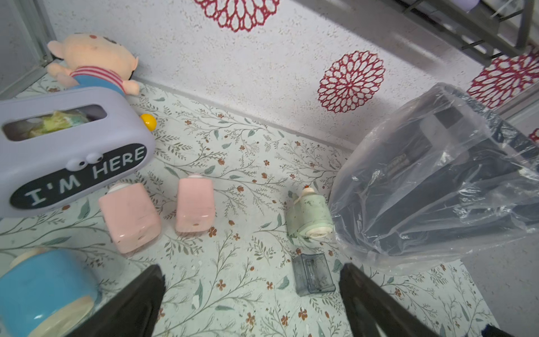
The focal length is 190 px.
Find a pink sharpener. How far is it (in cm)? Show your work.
Pixel: (130, 213)
Edge pixels: (114, 185), (144, 244)
Span in the image = √((144 − 114)² + (244 − 185)²) = 66 px
Physical span ≈ 8.1 cm
Depth = focal length × physical span / span in the image = 190 × 8.1 / 66 = 23.3 cm
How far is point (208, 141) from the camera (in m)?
0.438
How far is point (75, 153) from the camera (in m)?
0.231
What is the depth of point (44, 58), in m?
0.393
